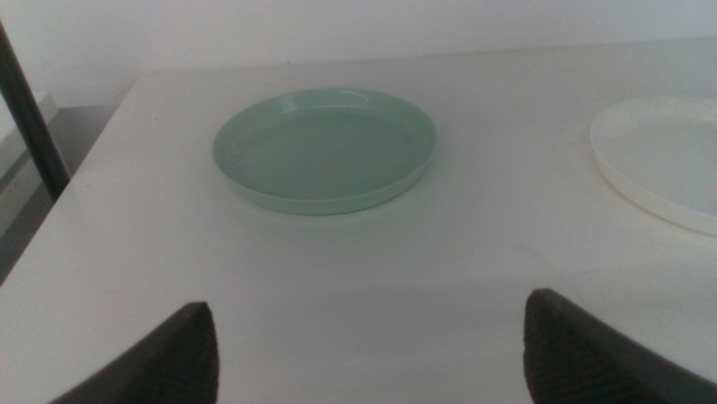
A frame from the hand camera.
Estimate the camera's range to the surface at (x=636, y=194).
14.1 inches
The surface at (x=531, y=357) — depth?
4.5 inches
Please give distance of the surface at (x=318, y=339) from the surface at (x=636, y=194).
9.6 inches
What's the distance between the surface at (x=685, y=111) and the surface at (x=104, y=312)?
19.4 inches
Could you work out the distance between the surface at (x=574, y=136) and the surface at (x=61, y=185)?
17.0 inches
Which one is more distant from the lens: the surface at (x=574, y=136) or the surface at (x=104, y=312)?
The surface at (x=574, y=136)
